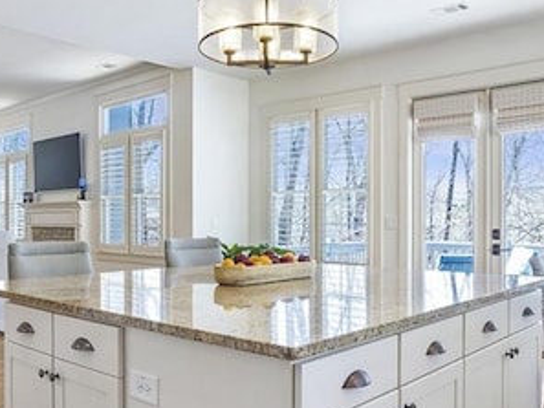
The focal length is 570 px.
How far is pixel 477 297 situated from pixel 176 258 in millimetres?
1933

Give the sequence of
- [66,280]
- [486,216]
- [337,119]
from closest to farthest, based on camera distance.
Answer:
1. [66,280]
2. [486,216]
3. [337,119]

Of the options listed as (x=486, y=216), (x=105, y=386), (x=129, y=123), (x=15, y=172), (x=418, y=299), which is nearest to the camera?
(x=105, y=386)

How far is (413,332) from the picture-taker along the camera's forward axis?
167 centimetres

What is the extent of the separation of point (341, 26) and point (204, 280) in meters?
2.91

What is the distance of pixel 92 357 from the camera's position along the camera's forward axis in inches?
65.5

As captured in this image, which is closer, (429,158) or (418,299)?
(418,299)

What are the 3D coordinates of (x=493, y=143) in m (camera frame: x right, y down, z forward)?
(1.80, -0.48, 4.81)

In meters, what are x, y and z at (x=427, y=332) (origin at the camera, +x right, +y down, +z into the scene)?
(0.47, 0.40, 1.75)

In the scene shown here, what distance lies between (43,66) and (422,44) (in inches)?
161

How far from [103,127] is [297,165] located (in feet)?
8.73

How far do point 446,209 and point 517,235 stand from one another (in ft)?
2.08

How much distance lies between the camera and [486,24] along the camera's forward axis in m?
4.64

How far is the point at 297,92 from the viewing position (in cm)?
604

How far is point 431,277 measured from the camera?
2.69 meters

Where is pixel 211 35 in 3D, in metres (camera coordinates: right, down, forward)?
(-0.27, -0.74, 2.54)

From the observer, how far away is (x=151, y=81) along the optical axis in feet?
20.9

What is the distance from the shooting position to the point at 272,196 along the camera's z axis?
245 inches

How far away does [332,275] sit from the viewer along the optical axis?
9.19ft

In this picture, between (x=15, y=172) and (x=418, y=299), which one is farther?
(x=15, y=172)

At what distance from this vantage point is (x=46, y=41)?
544cm

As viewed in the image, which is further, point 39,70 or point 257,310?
point 39,70

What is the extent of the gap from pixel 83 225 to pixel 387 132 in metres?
3.97
